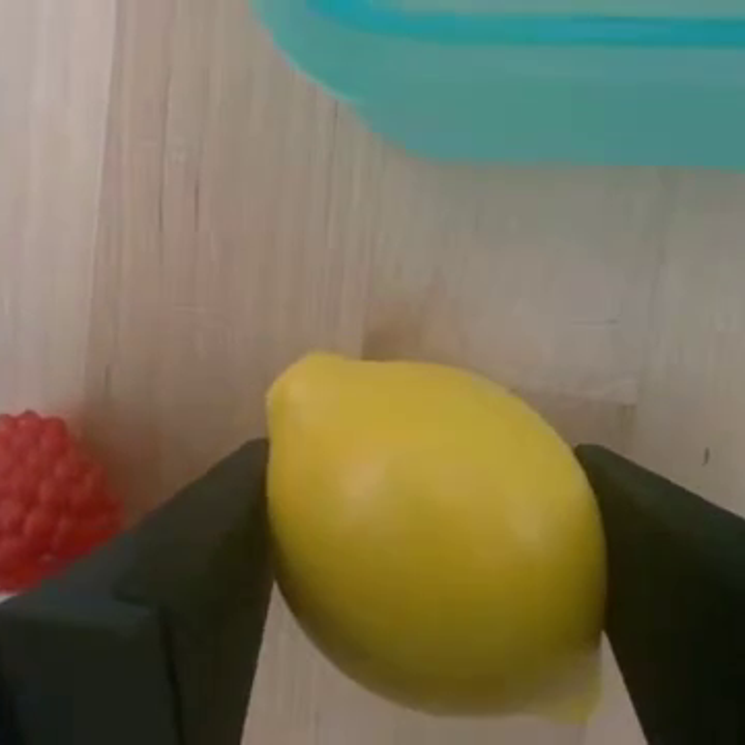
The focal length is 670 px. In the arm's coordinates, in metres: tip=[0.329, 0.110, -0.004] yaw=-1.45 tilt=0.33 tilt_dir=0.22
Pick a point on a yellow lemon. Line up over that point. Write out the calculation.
Yellow lemon: at (435, 508)
Where the gripper would land: (435, 482)
Error right in the image ≈ -0.003 m
Error up in the image ≈ 0.003 m
Image right, in the arm's axes = (cos(yaw), sin(yaw)) = (cos(-1.45), sin(-1.45)) = (0.121, -0.993)
Image up, in the arm's axes = (-sin(yaw), cos(yaw)) = (0.993, 0.121)
Move = error right * image right + error up * image up = -0.003 * (0.121, -0.993) + 0.003 * (0.993, 0.121) = (0.003, 0.003) m
Target = tip + move = (0.329, 0.110) + (0.003, 0.003) = (0.332, 0.113) m
Length of the move = sqrt(0.003^2 + 0.003^2) = 0.004 m
Lined up already (within 0.02 m)? 0.004 < 0.02, so yes
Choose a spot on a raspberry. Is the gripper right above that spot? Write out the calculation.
Raspberry: at (38, 508)
Where the gripper would land: (435, 482)
Error right in the image ≈ -0.061 m
Error up in the image ≈ -0.003 m
Image right, in the arm's axes = (cos(yaw), sin(yaw)) = (cos(-1.45), sin(-1.45)) = (0.121, -0.993)
Image up, in the arm's axes = (-sin(yaw), cos(yaw)) = (0.993, 0.121)
Move = error right * image right + error up * image up = -0.061 * (0.121, -0.993) + (-0.003) * (0.993, 0.121) = (-0.010, 0.060) m
Target = tip + move = (0.329, 0.110) + (-0.010, 0.060) = (0.319, 0.170) m
Length of the move = sqrt((-0.010)^2 + 0.060^2) = 0.061 m
Lined up (within 0.02 m)? 0.061 >= 0.02, so no
